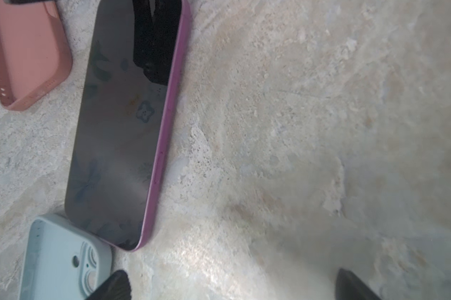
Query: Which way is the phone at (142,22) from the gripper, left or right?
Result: left
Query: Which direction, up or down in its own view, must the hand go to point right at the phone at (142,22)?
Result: up
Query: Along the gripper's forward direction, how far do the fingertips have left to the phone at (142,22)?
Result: 104 millimeters
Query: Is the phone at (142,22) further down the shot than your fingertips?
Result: no
